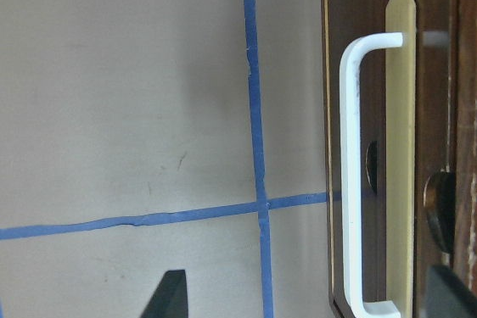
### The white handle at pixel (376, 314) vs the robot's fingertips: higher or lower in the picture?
lower

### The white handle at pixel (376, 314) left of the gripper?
no

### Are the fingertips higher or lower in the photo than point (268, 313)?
higher

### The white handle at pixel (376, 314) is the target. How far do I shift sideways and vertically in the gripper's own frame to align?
1.8 inches to the right; 2.1 inches down

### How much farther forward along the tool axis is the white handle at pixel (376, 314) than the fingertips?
around 2.4 inches

